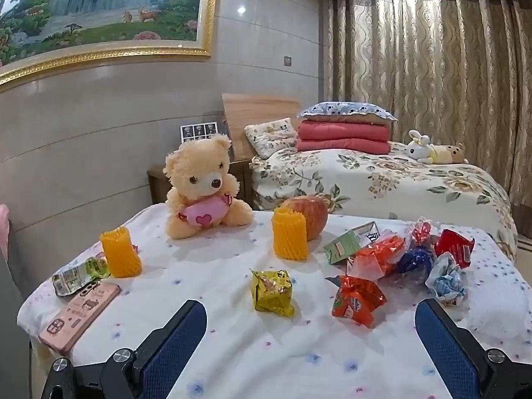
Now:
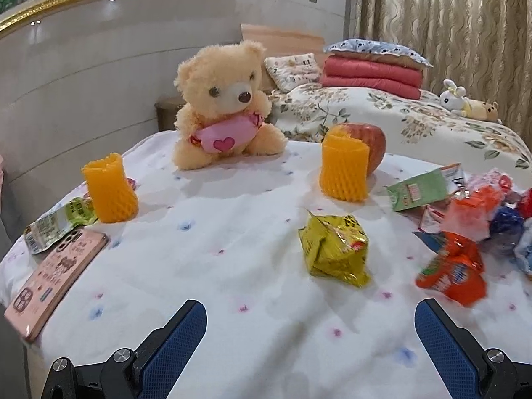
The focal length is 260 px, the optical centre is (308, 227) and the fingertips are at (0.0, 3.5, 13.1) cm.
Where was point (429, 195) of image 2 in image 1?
[349, 250]
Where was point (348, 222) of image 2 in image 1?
[280, 274]
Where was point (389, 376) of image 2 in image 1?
[299, 369]
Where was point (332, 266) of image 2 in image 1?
[270, 304]
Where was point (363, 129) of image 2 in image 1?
[305, 203]
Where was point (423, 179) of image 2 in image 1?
[343, 238]
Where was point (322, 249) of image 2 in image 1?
[257, 292]
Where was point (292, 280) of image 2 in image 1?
[244, 314]
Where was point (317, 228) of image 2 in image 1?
[255, 279]
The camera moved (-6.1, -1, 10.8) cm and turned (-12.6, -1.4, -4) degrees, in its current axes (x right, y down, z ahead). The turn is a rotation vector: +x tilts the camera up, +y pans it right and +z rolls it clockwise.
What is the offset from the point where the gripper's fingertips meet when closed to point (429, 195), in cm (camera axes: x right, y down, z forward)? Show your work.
In image 1: (349, 250)
Lens distortion: too large to triangulate
Depth ≈ 25.3 cm
Right of the camera ≈ 12.8 cm
Down from the camera ≈ -3.5 cm
From the fingertips = (right, down, depth) - fingertips = (12.8, -3.5, 25.3) - (0.0, 3.5, 13.1) = (12.8, -7.0, 12.2) cm
Would the fingertips close on that exact spot? no
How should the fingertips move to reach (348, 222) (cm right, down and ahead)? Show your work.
In image 1: (280, 274)
Lens distortion: small
Without the rotation = (280, 274) rotated by (12.6, 1.4, 4) degrees = (286, 215)
Disparity in x = 286 - 348 = -62 px
Pixels from centre = 286 - 308 = -22 px
Depth = (focal length × move right - pixels from centre × move ahead) / disparity = (260 × (-6.1) - (-22) × 10.8) / (-62) = (-1586 - (-237.6)) / (-62) = -1348.4 / (-62) = 21.7 cm
Right of the camera = (x - centre x) × depth / focal length = (348 - 308) × 21.7 / 260 = 3.3 cm
Down from the camera = (y - centre y) × depth / focal length = (222 - 227) × 21.7 / 260 = -0.4 cm
From the fingertips = (right, down, depth) - fingertips = (3.3, -0.4, 21.7) - (0.0, 3.5, 13.1) = (3.3, -3.9, 8.6) cm
Would the fingertips close on that exact spot? no
